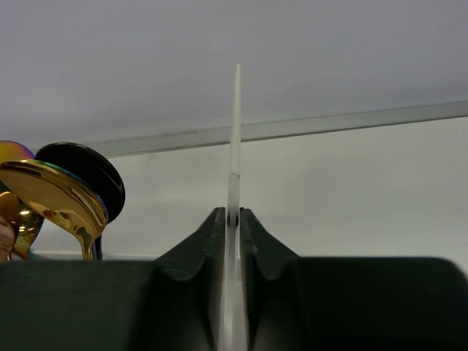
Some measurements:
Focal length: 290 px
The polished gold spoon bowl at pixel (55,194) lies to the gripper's left.
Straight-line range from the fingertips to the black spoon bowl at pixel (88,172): 7.0 centimetres.
